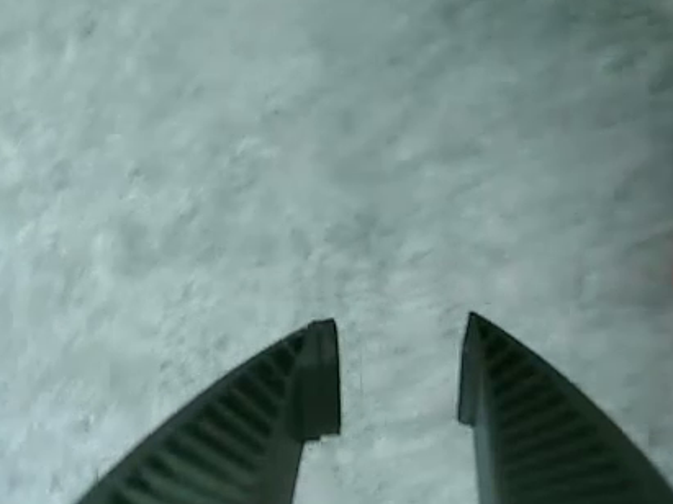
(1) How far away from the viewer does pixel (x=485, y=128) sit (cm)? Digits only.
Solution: 21.0
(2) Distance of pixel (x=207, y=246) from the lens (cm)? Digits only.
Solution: 23.0
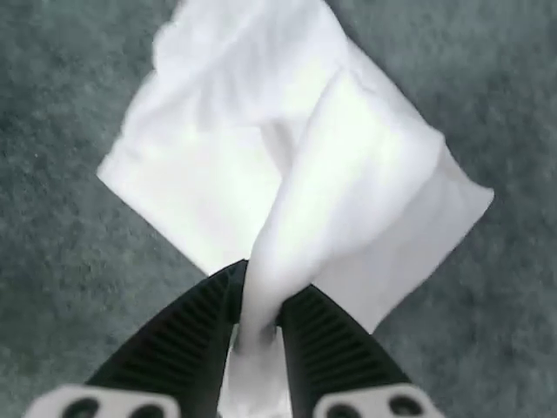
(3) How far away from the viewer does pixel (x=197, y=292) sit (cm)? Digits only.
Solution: 11.0
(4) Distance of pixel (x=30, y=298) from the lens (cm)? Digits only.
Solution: 21.9
